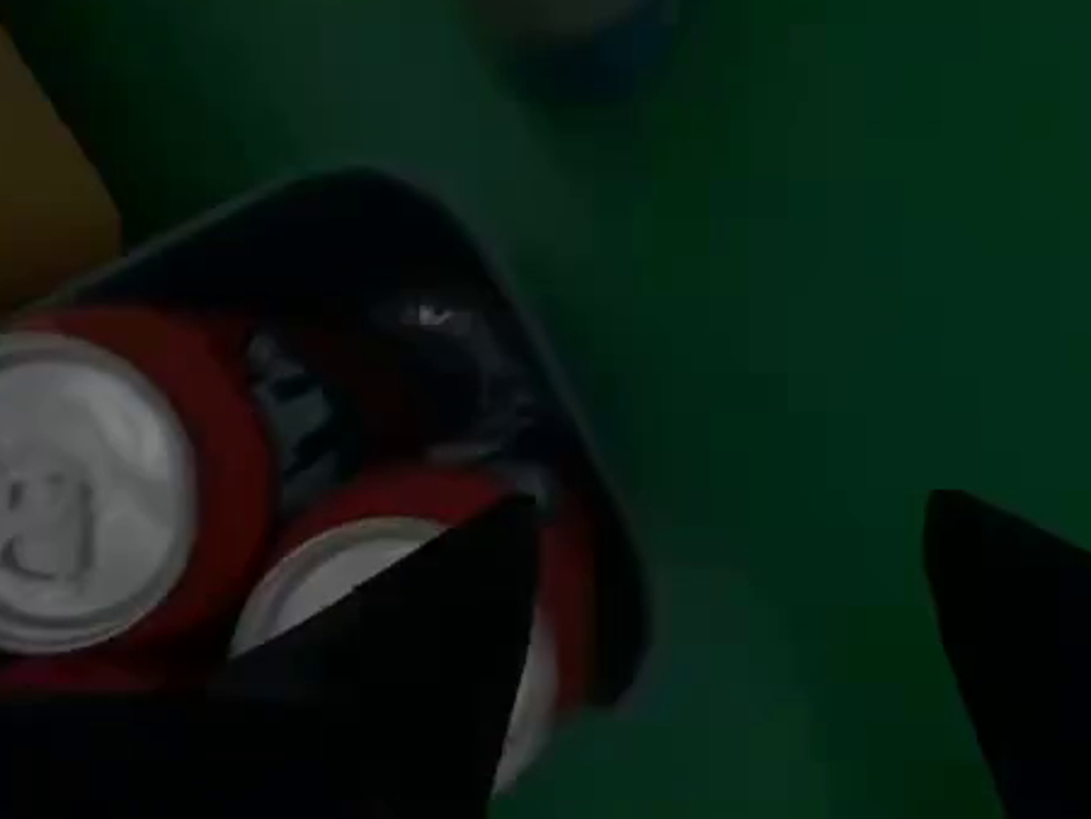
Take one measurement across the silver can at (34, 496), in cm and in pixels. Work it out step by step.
Real span ~ 5.7 cm
Edge pixels: (26, 333), (42, 652)
Apparent span = sqrt((42 - 26)**2 + (652 - 333)**2) = 319 px
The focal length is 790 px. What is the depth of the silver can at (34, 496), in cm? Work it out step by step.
Depth = focal length * real span / apparent span = 790 * 5.7 / 319 = 14.1 cm
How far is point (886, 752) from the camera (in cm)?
27.5
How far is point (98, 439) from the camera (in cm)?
13.7
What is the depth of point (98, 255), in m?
0.23
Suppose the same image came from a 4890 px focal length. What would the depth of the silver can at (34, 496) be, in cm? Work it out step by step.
Depth = focal length * real span / apparent span = 4890 * 5.7 / 319 = 87.4 cm
